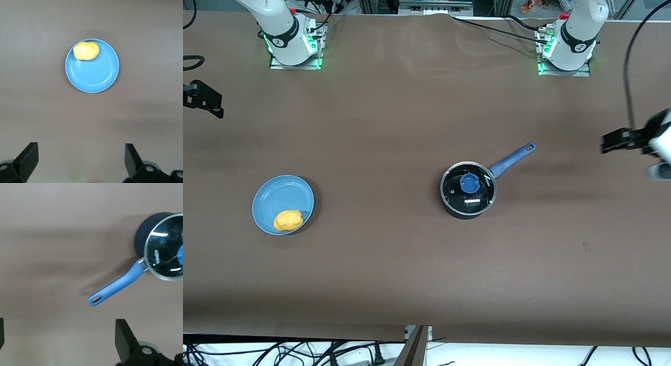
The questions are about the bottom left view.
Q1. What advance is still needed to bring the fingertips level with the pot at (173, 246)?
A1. About 28.2 centimetres.

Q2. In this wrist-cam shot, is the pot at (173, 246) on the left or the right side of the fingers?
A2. Right.

